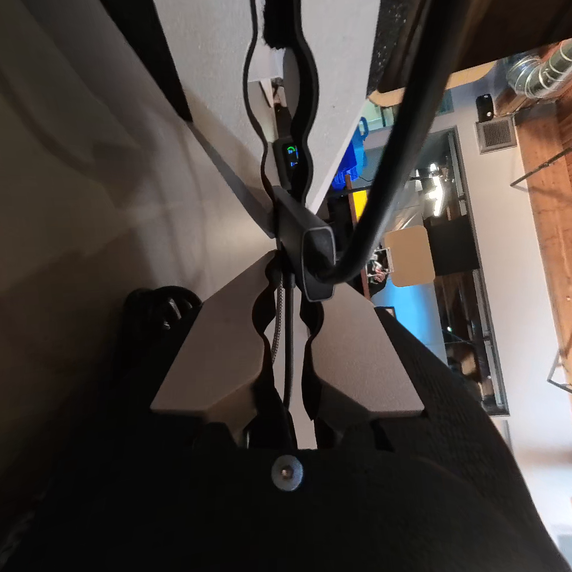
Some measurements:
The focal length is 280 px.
The distance between the lens and the hub seen at column 302, row 232 is three inches.
Depth-wise, the spot at pixel column 187, row 150 exceeds the white table seen at column 48, row 199 by three inches.
Seen from the camera, the spot at pixel column 448, row 337 lies at a depth of one hundred forty-three inches.
From the viewpoint of this photo, the spot at pixel column 337, row 373 is three inches away.
The Euclidean distance from the hub seen at column 302, row 232 to the white table seen at column 48, row 199 measures three inches.
Going straight from the spot at pixel column 486, row 307 to the spot at pixel column 448, row 337 covers twenty-three inches.
The spot at pixel column 495, row 405 appears at a camera distance of one hundred thirty-eight inches.
The picture puts the spot at pixel column 159, row 10 at a depth of three inches.
